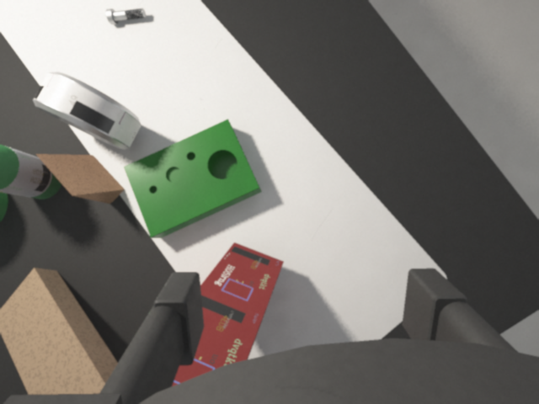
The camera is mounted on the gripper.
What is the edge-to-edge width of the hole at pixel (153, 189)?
8 mm
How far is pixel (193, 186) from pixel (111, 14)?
223 mm
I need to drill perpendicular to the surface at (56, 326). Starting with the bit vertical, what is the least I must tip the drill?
19 deg
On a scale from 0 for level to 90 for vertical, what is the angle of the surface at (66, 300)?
90 deg
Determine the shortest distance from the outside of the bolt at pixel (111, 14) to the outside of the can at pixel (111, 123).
96 mm
